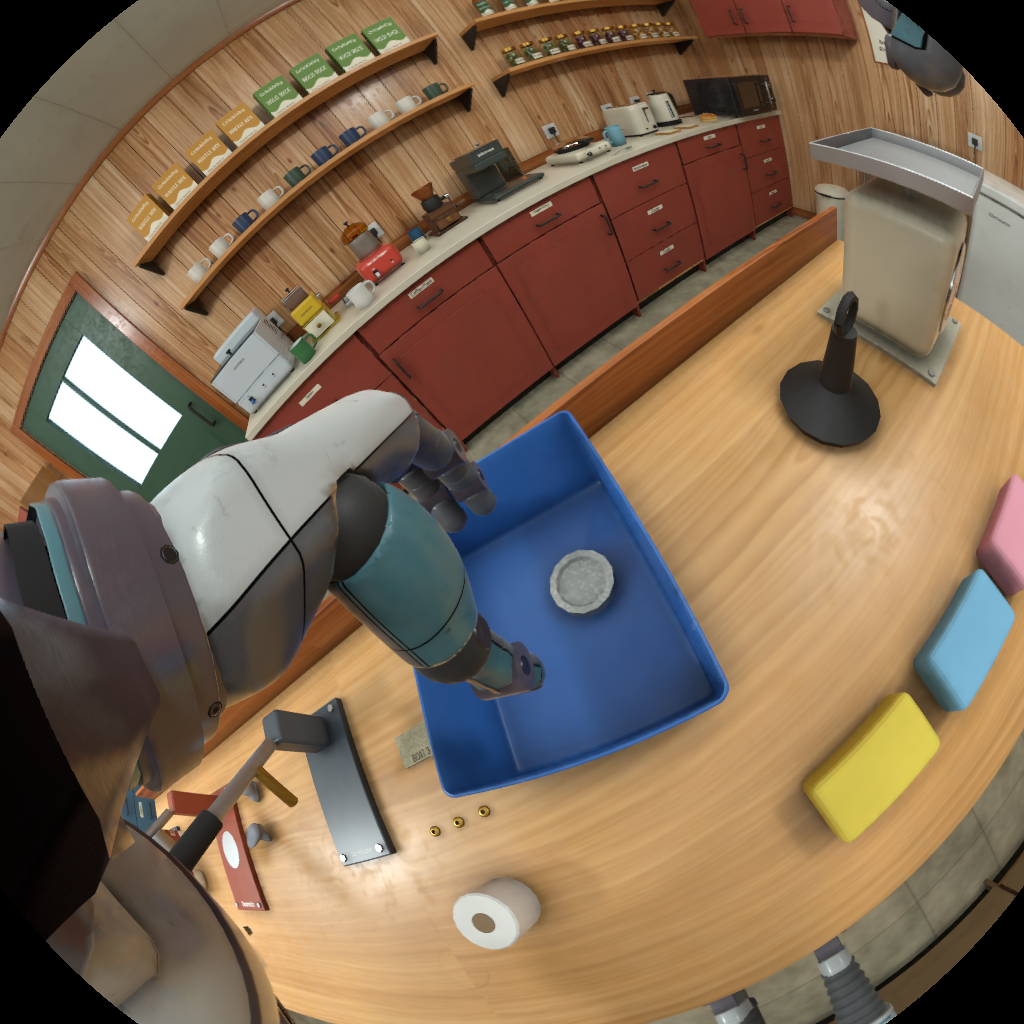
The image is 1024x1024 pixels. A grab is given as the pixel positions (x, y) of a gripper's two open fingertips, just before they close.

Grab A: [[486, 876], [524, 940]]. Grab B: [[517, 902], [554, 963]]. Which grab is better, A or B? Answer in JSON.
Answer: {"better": "A", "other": "finger_hits_object"}

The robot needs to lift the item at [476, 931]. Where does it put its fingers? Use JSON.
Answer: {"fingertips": [[469, 880], [533, 938]]}

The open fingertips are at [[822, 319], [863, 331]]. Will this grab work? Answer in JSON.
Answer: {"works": true}

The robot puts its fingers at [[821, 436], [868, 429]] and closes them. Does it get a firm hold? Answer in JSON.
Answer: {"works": false, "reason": "slips"}

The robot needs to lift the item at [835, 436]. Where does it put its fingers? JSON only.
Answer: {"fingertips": [[824, 318], [860, 330]]}

